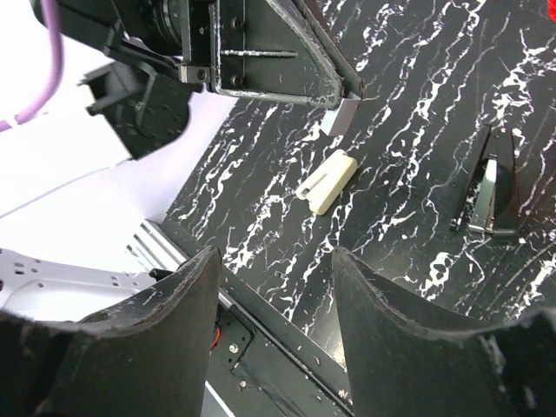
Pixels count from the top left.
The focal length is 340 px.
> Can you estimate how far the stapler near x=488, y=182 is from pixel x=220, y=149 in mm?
510 mm
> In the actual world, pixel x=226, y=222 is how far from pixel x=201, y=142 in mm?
232 mm
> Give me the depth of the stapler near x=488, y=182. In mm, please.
422 mm
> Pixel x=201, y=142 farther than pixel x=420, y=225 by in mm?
309 mm
